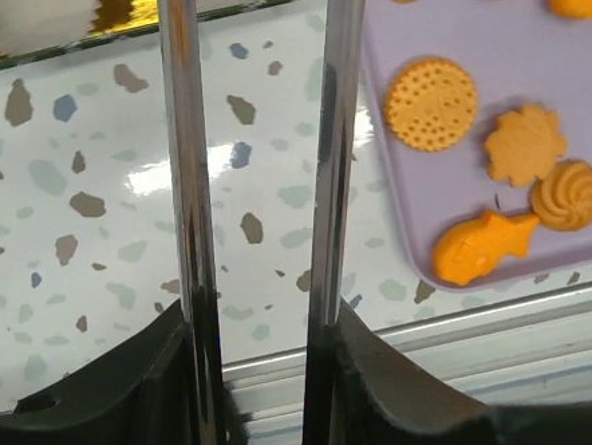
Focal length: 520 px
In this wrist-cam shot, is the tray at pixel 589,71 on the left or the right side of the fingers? right
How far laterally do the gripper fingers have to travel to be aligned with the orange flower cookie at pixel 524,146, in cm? right: 13.0 cm
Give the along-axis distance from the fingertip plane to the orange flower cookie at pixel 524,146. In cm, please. 12.6 cm
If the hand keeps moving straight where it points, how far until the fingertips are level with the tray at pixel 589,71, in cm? 15.3 cm
